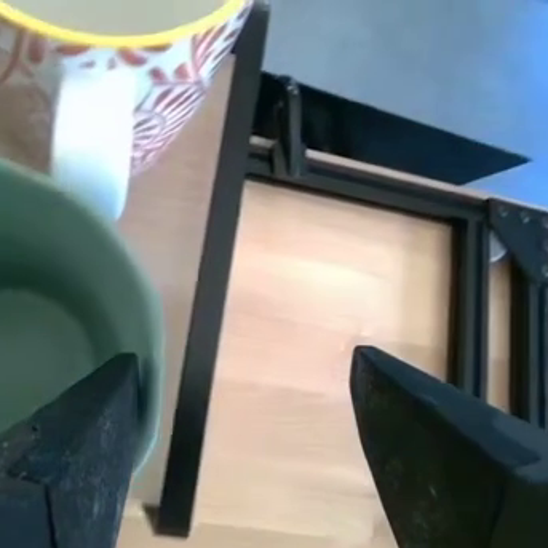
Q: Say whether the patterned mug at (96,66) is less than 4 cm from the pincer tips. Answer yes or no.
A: no
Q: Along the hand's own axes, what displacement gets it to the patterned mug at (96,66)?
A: 3.3 cm left, 6.2 cm up, 2.8 cm forward
